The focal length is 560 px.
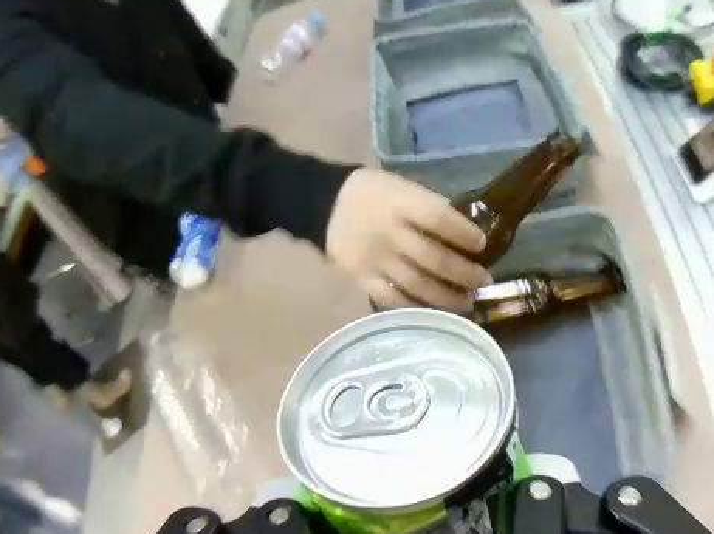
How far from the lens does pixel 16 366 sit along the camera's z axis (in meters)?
1.527

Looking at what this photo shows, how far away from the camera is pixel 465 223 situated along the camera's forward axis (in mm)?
377

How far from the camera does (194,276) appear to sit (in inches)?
27.83

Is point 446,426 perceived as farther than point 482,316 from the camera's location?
No

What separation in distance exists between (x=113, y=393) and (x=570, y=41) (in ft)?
5.763

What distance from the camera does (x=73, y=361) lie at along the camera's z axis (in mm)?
1609

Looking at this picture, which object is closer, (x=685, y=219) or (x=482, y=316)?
(x=482, y=316)

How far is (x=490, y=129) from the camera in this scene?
697 millimetres

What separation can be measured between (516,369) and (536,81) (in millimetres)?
417

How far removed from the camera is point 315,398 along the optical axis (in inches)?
4.57

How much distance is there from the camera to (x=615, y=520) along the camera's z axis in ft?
0.281

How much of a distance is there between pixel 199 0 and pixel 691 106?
1.346 m

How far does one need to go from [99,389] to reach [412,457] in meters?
1.939

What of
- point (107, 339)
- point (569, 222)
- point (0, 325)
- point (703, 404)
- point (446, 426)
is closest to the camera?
point (446, 426)

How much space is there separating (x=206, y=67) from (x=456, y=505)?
1.095 m

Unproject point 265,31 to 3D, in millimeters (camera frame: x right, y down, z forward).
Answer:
(-203, -512, 1143)

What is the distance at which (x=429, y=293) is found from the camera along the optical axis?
39.3cm

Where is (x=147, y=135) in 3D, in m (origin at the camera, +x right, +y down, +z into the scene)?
(-0.192, -0.121, 0.481)

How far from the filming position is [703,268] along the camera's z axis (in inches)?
24.42

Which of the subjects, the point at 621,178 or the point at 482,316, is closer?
the point at 482,316

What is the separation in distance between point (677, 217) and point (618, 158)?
0.524 feet

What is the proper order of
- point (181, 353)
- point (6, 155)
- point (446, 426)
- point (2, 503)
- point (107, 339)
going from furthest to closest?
point (107, 339), point (2, 503), point (6, 155), point (181, 353), point (446, 426)

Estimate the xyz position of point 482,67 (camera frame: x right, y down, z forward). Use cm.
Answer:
(17.4, -28.5, 74.9)
